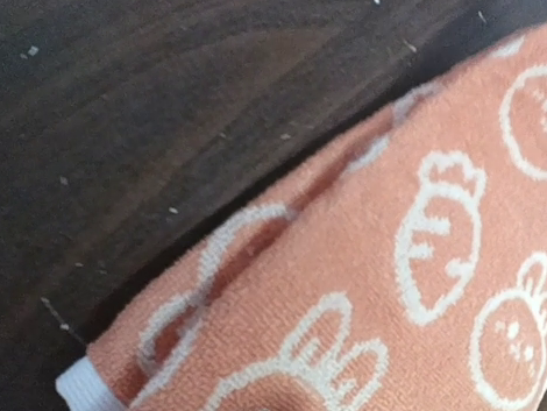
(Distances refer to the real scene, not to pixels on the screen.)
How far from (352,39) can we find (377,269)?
8.7 centimetres

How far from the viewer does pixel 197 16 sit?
12.2 cm

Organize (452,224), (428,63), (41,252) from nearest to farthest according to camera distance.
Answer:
(41,252), (452,224), (428,63)

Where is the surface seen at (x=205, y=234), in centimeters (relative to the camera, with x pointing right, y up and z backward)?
(-2.0, -0.8, -11.3)

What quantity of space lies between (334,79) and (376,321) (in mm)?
83

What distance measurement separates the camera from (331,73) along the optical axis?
0.133 meters

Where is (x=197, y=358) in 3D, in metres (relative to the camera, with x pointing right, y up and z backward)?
(-0.019, -0.037, -0.090)

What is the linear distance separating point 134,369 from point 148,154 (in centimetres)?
6.0

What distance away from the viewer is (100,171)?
10.7 centimetres

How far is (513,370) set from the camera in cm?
12.0

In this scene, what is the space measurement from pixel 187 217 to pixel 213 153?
21 mm

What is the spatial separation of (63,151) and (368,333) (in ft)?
0.339

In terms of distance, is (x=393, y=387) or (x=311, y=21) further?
(x=311, y=21)

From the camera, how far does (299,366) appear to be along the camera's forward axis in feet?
0.319

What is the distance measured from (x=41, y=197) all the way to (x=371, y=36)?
5.06 inches

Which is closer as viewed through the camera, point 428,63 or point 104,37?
point 104,37

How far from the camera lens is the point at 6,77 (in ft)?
0.331

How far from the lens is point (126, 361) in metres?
0.091

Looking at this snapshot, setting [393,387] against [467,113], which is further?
[467,113]

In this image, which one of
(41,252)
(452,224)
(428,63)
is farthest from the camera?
(428,63)

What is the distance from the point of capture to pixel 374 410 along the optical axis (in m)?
0.101

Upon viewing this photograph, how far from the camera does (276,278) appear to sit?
0.100 m

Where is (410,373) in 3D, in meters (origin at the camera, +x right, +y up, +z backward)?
(0.042, -0.051, -0.108)
